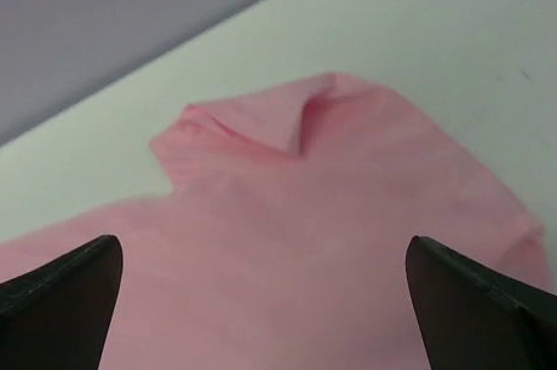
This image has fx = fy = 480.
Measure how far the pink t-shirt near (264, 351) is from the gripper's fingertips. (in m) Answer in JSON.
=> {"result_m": 0.199}
